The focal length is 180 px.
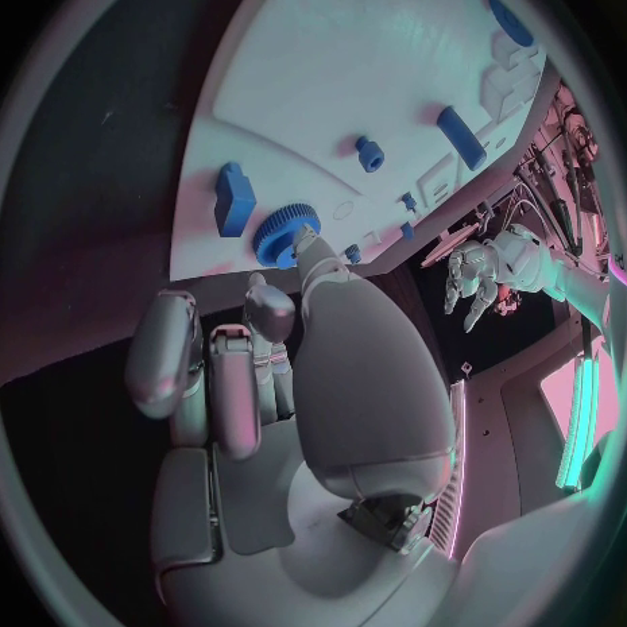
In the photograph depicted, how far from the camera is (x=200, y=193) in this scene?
0.08 metres

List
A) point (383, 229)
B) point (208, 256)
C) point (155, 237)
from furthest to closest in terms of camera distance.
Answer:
point (383, 229) > point (208, 256) > point (155, 237)

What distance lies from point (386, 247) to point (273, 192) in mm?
325

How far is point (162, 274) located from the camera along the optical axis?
0.12 metres

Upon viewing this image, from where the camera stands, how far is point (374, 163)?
0.290 feet

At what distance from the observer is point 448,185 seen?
20.3 cm

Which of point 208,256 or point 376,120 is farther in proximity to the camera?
point 208,256

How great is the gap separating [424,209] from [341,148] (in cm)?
27.2

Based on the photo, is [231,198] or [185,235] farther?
[185,235]

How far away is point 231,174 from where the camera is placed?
7.1cm

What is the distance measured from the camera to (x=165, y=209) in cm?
8.0

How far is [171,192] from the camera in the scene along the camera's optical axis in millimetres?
74

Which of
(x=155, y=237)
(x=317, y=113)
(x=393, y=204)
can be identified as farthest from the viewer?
(x=393, y=204)

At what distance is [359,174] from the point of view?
113mm

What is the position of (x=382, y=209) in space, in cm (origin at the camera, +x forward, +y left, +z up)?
(20.9, -8.9, 10.6)

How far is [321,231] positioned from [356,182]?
7.0 centimetres

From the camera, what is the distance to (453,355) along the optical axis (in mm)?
2477

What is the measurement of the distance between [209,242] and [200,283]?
0.209ft

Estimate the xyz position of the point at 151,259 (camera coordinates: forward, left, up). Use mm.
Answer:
(100, 120, 33)

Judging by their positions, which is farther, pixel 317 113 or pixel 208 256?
pixel 208 256

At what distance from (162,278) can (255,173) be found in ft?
0.36

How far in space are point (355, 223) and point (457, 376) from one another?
134.51 inches

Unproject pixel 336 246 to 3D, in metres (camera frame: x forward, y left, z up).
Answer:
(0.241, -0.032, 0.074)
